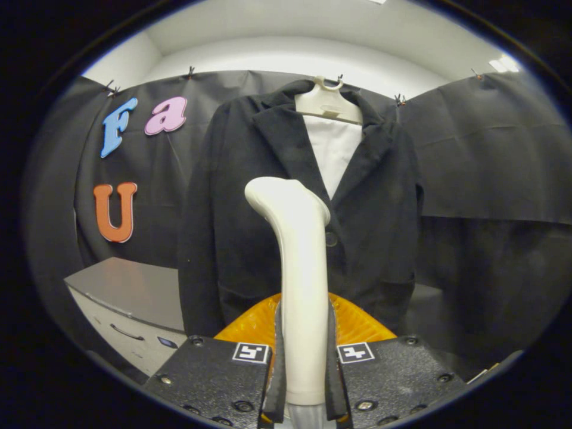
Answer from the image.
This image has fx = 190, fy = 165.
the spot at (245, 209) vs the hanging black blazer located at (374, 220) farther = the hanging black blazer located at (374, 220)
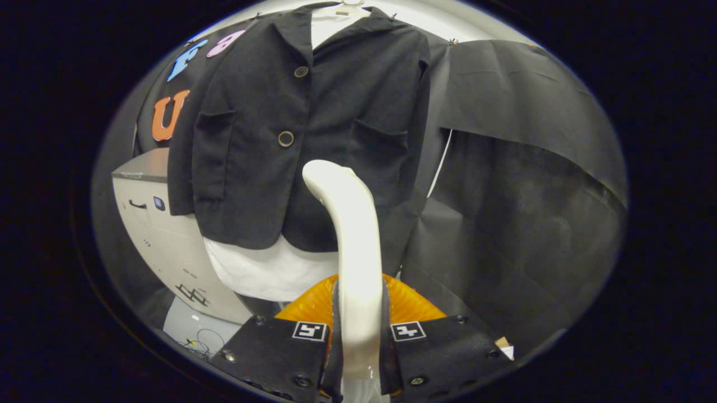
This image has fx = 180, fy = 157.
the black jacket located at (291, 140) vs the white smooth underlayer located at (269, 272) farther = the white smooth underlayer
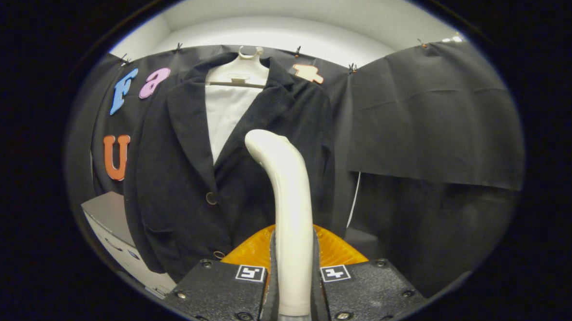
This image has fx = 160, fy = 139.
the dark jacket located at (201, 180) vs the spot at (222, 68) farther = the spot at (222, 68)
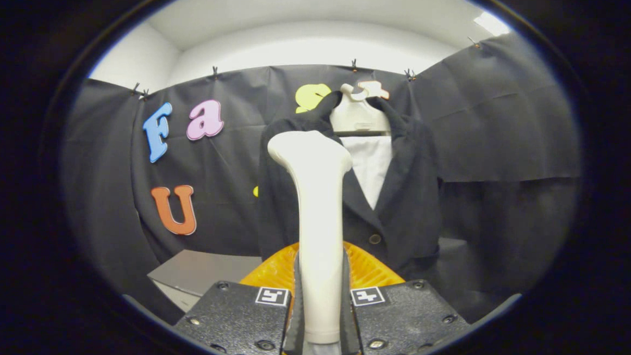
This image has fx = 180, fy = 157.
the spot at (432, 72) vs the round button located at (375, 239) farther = the spot at (432, 72)
